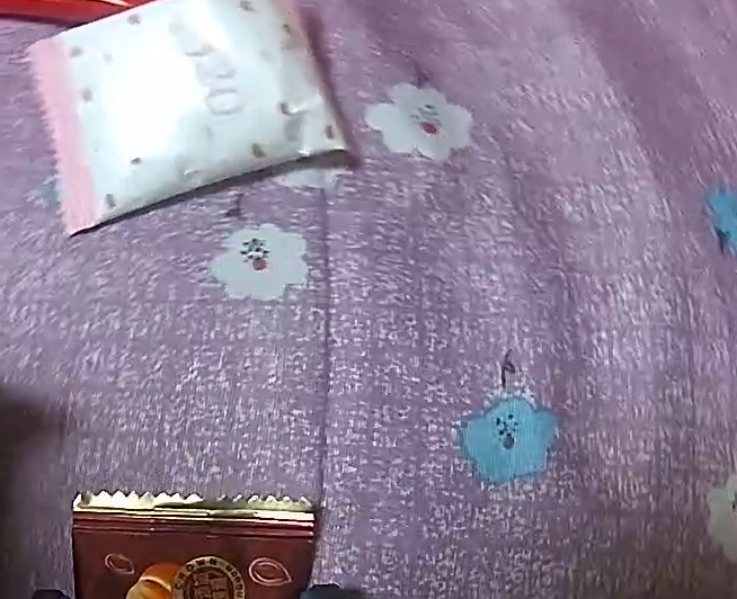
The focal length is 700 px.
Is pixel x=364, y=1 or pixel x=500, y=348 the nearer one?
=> pixel x=500, y=348
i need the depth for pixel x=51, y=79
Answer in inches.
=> roughly 6.0 inches
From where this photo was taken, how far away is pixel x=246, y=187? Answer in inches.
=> roughly 6.0 inches
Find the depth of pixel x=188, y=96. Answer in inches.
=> roughly 5.7 inches
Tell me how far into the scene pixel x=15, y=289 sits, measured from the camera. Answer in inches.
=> roughly 5.5 inches
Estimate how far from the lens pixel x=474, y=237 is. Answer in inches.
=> roughly 6.0 inches
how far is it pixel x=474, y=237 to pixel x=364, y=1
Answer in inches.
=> roughly 2.9 inches
